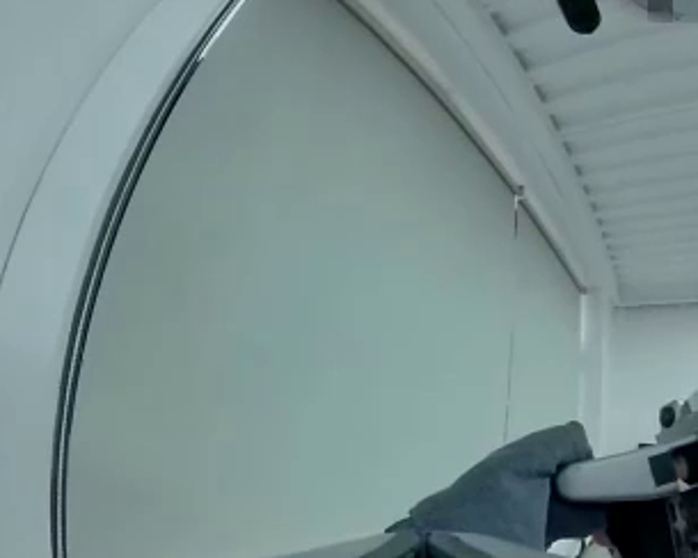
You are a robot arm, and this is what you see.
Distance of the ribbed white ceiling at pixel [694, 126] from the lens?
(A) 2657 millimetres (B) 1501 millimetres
(B)

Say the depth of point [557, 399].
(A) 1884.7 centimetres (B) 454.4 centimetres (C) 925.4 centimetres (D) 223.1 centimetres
(D)

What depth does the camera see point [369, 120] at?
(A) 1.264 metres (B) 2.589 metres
(A)

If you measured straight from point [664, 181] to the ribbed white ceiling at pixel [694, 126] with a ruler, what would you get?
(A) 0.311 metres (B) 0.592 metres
(B)

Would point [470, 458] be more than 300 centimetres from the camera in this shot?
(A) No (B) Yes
(A)

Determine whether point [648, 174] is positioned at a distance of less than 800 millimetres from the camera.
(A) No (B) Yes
(A)

